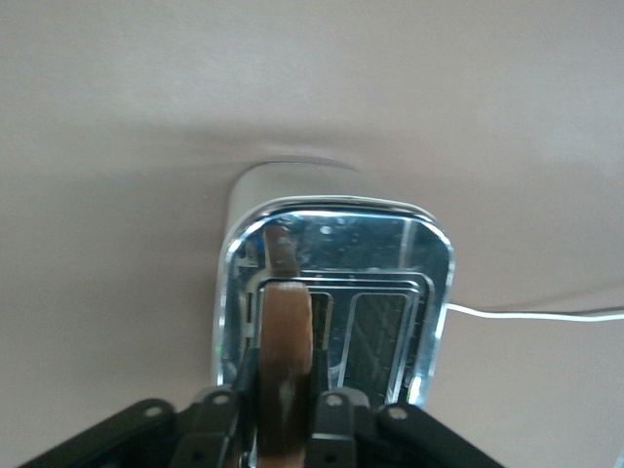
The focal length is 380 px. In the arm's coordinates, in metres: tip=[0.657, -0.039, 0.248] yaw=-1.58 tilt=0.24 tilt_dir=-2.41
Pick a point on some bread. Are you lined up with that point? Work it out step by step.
Bread: pixel (285, 365)
Going straight down, the gripper lands at: (289, 372)
Offset right in the picture ≈ -0.003 m
Offset up in the picture ≈ 0.019 m
Picture right, in the arm's axes = (cos(yaw), sin(yaw)) = (cos(-1.58), sin(-1.58)) = (-0.009, -1.000)
Picture up, in the arm's axes = (-sin(yaw), cos(yaw)) = (1.000, -0.009)
Move = offset right × picture right + offset up × picture up = -0.003 × (-0.009, -1.000) + 0.019 × (1.000, -0.009) = (0.019, 0.003) m
Goal = tip + move = (0.657, -0.039) + (0.019, 0.003) = (0.676, -0.036) m
Distance to move = √(0.019² + 0.003²) = 0.019 m
Lined up (within 0.02 m)? 0.019 < 0.02, so yes
